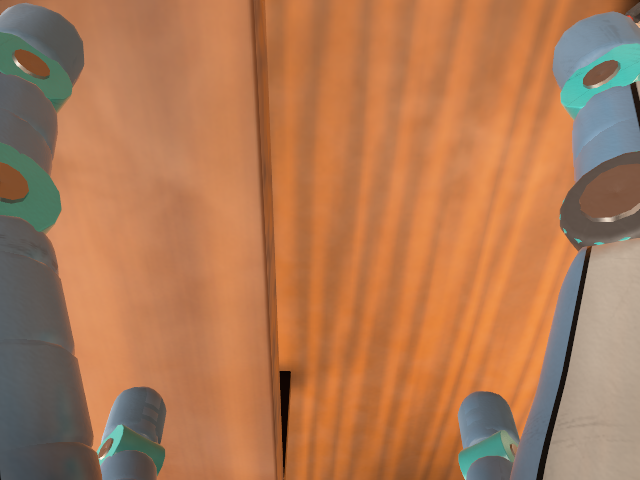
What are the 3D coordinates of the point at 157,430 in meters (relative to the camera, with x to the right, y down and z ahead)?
(-0.045, 0.053, 0.142)

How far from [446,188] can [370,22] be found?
24.6 cm

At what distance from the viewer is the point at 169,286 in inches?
8.56

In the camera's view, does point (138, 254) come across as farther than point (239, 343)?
No

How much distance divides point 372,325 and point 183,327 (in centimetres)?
64.4

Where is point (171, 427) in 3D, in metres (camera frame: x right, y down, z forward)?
(-0.079, 0.099, 0.270)

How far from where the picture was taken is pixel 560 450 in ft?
0.15

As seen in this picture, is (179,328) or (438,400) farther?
(438,400)

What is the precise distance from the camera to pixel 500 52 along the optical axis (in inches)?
23.92

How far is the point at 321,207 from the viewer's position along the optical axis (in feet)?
2.38

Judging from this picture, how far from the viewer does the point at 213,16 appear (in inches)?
6.24

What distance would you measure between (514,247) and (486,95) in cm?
24.4

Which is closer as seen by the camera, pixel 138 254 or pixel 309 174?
pixel 138 254

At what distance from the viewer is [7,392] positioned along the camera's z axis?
4.6 cm

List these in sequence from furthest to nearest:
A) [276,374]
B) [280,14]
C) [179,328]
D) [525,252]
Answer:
[525,252]
[280,14]
[276,374]
[179,328]

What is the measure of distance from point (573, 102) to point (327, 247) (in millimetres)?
683

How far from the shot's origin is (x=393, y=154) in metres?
0.68

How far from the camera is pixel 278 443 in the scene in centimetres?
30.2

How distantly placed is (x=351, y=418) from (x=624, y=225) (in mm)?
987

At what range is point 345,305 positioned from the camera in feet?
2.71

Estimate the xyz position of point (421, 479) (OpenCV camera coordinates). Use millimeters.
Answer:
(218, 515, 1093)

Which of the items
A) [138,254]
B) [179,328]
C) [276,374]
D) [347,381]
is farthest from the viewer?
[347,381]

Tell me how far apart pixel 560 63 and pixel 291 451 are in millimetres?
1060
